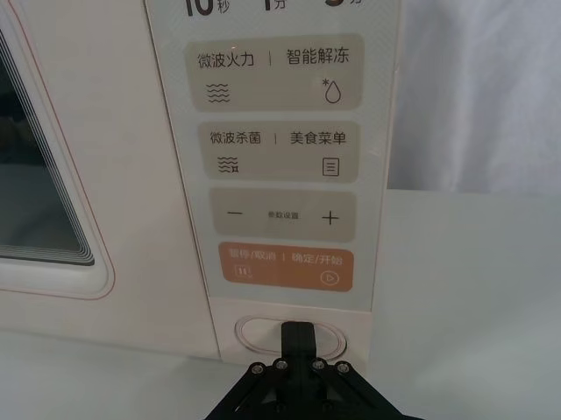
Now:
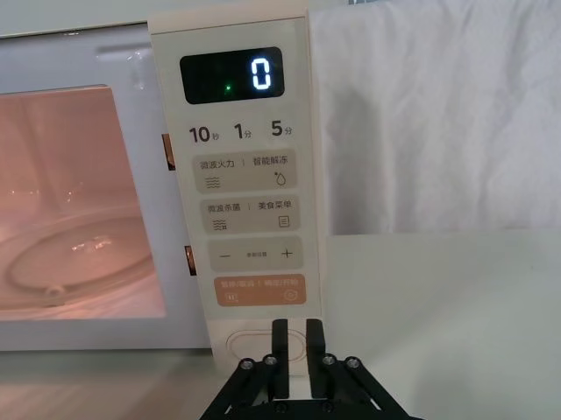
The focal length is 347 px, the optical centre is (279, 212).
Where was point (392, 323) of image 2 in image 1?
[457, 313]
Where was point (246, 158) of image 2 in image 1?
[276, 51]
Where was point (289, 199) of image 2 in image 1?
[343, 131]
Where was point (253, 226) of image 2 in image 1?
[281, 170]
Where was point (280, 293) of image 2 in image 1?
[315, 274]
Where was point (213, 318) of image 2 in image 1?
[218, 294]
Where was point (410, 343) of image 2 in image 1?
[482, 345]
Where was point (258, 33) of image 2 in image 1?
out of view
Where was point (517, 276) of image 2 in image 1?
out of view
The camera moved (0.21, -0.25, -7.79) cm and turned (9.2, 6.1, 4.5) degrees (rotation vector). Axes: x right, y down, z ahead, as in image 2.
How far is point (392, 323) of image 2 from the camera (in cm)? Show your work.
Match in image 1: (457, 313)
Lens distortion: small
Corrected for the turn = (457, 313) rotated by (-9.2, -6.1, -4.5) degrees = (431, 357)
Parallax in x = 431 - 392 = 39 px
Pixels from centre = 431 - 279 = 152 px
Depth = (focal length * move right - pixels from centre * move ahead) / parallax = (347 * 0.21 - 152 * (-7.79)) / 39 = (72.87 - (-1184.08)) / 39 = 1256.95 / 39 = 32.2 cm
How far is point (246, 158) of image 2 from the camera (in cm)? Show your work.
Match in image 1: (276, 51)
Lens distortion: small
Corrected for the turn = (276, 51) rotated by (-9.2, -6.1, -4.5) degrees = (230, 116)
Parallax in y = 116 - 158 = -42 px
Pixels from centre = 116 - 212 = -96 px
Depth = (focal length * move down - pixels from centre * move ahead) / parallax = (347 * (-0.25) - (-96) * (-7.79)) / (-42) = (-86.75 - 747.84) / (-42) = -834.59 / (-42) = 19.9 cm
